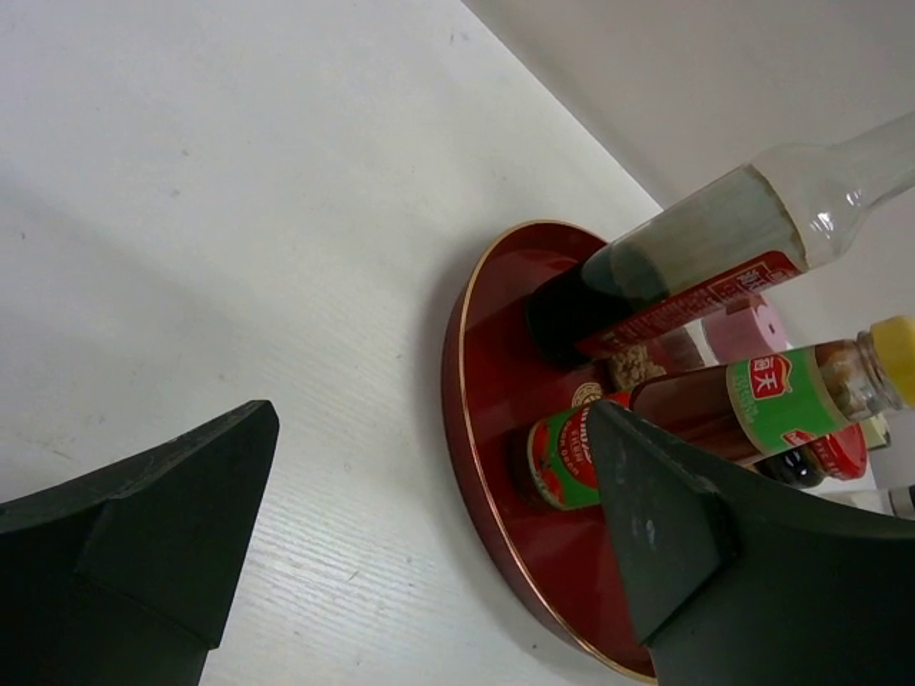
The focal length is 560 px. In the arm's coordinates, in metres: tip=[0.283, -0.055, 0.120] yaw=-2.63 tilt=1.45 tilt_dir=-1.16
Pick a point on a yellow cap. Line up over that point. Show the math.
Yellow cap: pixel (894, 335)
Spot straight below the gripper: (258, 499)
Error right in the image ≈ 0.142 m
Error up in the image ≈ 0.042 m
Image right, in the arm's axes = (cos(yaw), sin(yaw)) = (cos(-2.63), sin(-2.63)) = (-0.872, -0.490)
Image up, in the arm's axes = (-sin(yaw), cos(yaw)) = (0.490, -0.872)
Move = error right × image right + error up × image up = 0.142 × (-0.872, -0.490) + 0.042 × (0.490, -0.872) = (-0.103, -0.106) m
New position = tip + move = (0.283, -0.055) + (-0.103, -0.106) = (0.180, -0.161) m
Distance to move = √((-0.103)² + (-0.106)²) = 0.148 m
Already lined up (within 0.02 m)? 0.148 ≥ 0.02, so no
